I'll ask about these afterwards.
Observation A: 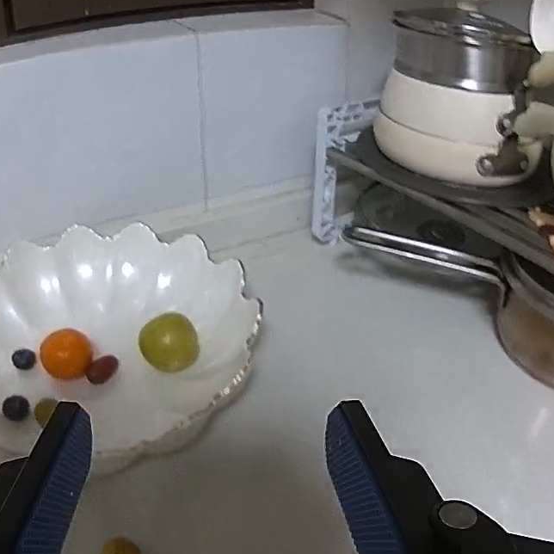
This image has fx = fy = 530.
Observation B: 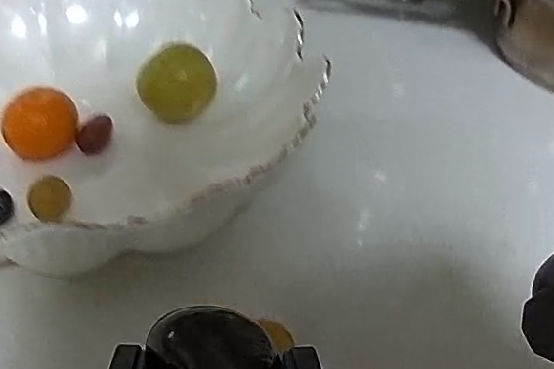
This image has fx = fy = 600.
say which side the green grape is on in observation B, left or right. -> Left.
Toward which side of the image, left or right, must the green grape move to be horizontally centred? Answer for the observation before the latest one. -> Right.
